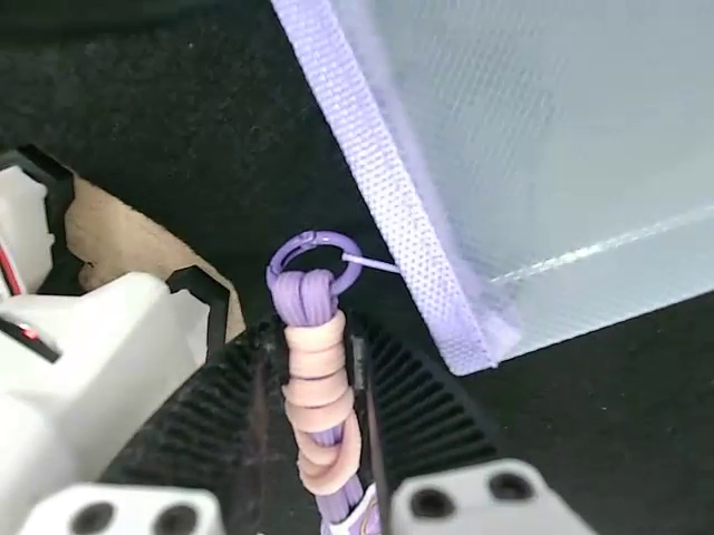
30 centimetres: is the spot at (x=267, y=149) farther than that from the camera? no
When you look at this photo, can you tell me which of the two, the spot at (x=629, y=99) or the spot at (x=304, y=211), is positioned farther away from the camera that took it? the spot at (x=304, y=211)
Tell me whether the spot at (x=230, y=36) is closer to the camera than the spot at (x=200, y=305). yes
dist the spot at (x=153, y=163) to the spot at (x=230, y=36)? Give it in cm. Roughly is fine. Write numbers in words. four centimetres
